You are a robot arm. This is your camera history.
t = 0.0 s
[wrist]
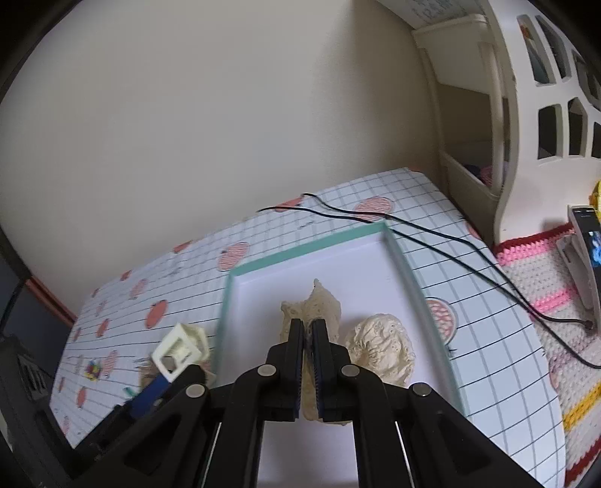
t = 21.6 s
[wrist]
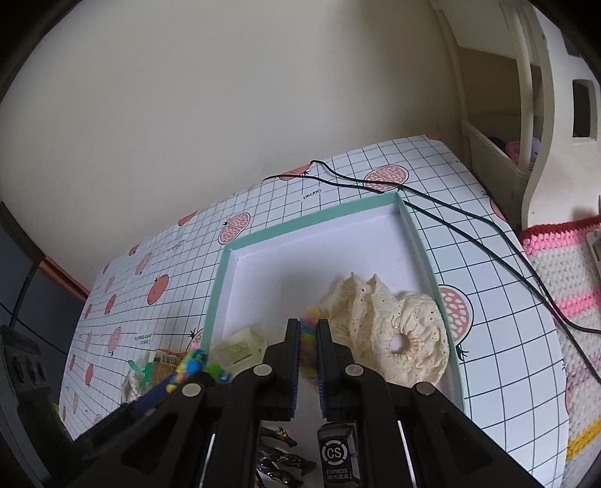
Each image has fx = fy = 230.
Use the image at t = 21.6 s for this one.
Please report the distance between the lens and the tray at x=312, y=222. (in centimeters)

about 27.3 centimetres

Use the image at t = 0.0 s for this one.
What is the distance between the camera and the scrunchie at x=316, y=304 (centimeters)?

about 15.3 centimetres

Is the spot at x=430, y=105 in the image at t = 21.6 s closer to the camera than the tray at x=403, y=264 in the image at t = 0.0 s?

no

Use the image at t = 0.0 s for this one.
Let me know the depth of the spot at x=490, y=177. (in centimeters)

about 30.8 centimetres

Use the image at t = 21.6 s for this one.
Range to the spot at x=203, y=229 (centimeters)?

about 43.4 centimetres

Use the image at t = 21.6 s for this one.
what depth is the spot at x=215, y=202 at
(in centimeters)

about 48.2 centimetres

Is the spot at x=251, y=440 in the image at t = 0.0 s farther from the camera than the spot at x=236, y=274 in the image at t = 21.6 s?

no

